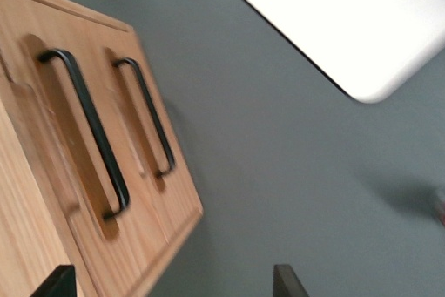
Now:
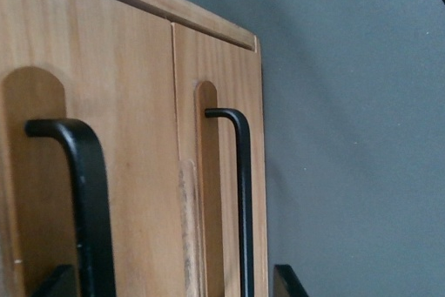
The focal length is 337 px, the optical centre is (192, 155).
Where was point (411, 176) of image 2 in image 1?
[236, 77]
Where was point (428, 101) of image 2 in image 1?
[229, 34]
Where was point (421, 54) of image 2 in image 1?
[216, 10]
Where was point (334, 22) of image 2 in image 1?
[168, 5]
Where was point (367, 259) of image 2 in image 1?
[234, 134]
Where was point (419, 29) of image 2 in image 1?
out of view
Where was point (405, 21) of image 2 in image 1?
out of view
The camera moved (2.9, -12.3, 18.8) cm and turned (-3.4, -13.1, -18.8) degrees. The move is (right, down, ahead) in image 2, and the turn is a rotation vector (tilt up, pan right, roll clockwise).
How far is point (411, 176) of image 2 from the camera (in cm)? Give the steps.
In image 1: (236, 77)
Lens distortion: small
Without the rotation = (236, 77) rotated by (3.4, 13.1, 18.8) degrees = (347, 83)
Disparity in y = 83 − 176 = -93 px
Pixels from centre = 83 − 155 = -72 px
Depth = (focal length × move down − pixels from centre × move ahead) / disparity = (337 × (-12.3) − (-72) × 18.8) / (-93) = (-4145.1 − (-1353.6)) / (-93) = -2791.5 / (-93) = 30.0 cm
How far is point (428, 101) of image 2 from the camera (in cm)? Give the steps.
In image 1: (229, 34)
Lens distortion: small
Without the rotation = (229, 34) rotated by (3.4, 13.1, 18.8) degrees = (356, 36)
Disparity in x = 356 − 428 = -72 px
Pixels from centre = 356 − 192 = 164 px
Depth = (focal length × move right − pixels from centre × move ahead) / disparity = (337 × 2.9 − 164 × 18.8) / (-72) = (977.3 − 3083.2) / (-72) = -2105.9 / (-72) = 29.2 cm
